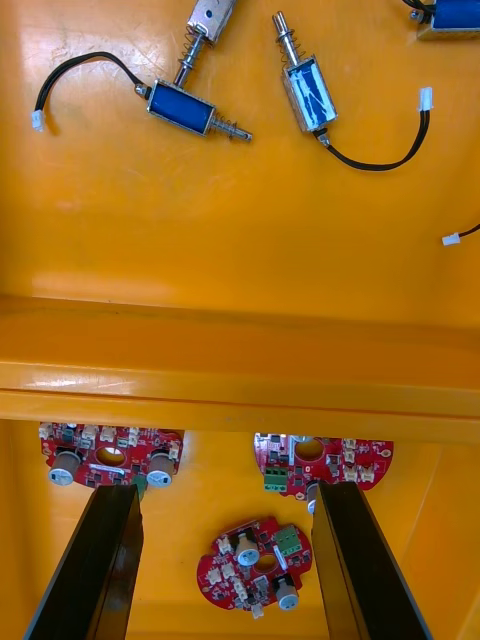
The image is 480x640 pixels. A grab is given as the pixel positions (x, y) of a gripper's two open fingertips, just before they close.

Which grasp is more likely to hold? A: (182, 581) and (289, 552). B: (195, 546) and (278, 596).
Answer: B

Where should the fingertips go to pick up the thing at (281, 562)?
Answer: [[188, 570], [287, 522]]

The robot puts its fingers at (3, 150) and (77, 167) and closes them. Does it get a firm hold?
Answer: No

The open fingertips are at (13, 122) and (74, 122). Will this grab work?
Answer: Yes

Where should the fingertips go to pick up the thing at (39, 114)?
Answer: [[3, 102], [80, 118]]

